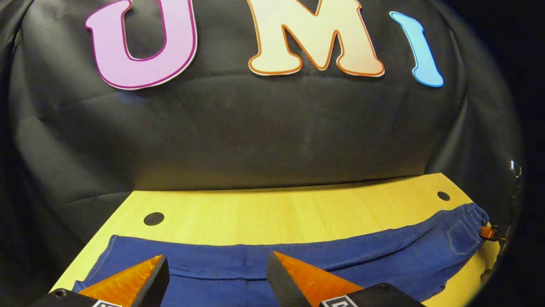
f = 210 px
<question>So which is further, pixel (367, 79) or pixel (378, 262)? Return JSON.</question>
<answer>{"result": "pixel (367, 79)"}</answer>
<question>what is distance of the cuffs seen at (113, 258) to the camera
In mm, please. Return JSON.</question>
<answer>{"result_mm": 291}</answer>
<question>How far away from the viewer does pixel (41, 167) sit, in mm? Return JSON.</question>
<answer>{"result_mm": 385}</answer>
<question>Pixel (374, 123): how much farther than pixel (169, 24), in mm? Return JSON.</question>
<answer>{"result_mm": 192}</answer>
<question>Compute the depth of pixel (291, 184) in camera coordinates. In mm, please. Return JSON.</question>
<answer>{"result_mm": 584}</answer>
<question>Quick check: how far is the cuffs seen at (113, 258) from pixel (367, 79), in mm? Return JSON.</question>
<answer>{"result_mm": 734}</answer>
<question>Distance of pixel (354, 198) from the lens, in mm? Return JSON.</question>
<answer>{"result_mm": 540}</answer>
